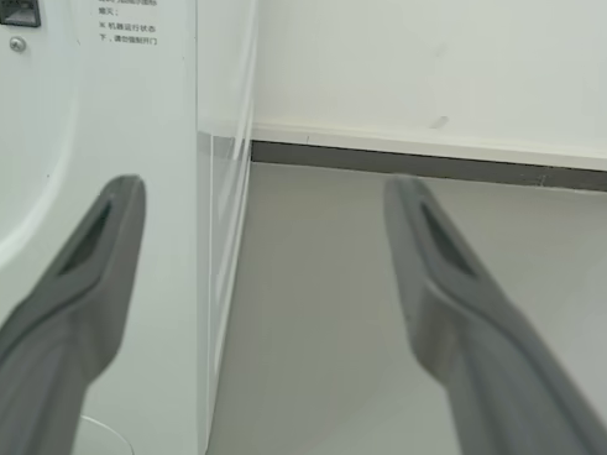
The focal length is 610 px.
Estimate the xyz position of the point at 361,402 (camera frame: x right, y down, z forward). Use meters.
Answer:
(0.063, 0.193, 0.713)

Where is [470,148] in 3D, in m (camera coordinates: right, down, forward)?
(0.269, -0.130, 1.007)

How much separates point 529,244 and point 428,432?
1.246 ft

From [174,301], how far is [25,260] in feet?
0.335

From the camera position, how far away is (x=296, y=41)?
2.999 ft

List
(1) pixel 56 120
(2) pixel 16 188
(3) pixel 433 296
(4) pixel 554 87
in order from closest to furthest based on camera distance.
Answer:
(3) pixel 433 296 < (1) pixel 56 120 < (2) pixel 16 188 < (4) pixel 554 87

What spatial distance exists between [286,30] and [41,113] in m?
0.617

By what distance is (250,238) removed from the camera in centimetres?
90.6

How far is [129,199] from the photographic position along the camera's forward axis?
0.101 meters

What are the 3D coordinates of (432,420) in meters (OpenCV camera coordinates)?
(0.138, 0.209, 0.706)

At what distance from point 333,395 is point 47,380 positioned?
669mm

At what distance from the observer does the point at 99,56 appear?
0.302 meters

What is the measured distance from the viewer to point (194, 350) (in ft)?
1.494

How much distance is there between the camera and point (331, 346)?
0.769 meters

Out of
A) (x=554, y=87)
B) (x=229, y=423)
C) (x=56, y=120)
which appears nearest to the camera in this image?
(x=56, y=120)

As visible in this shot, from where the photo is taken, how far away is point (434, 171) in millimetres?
1038

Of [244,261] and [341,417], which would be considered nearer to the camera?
[341,417]

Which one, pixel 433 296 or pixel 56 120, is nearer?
pixel 433 296

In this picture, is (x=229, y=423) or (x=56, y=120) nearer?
(x=56, y=120)

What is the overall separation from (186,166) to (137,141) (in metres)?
0.031

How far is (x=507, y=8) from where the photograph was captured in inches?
33.93

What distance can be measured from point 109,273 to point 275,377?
66.0cm

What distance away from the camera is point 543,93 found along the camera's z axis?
3.101ft
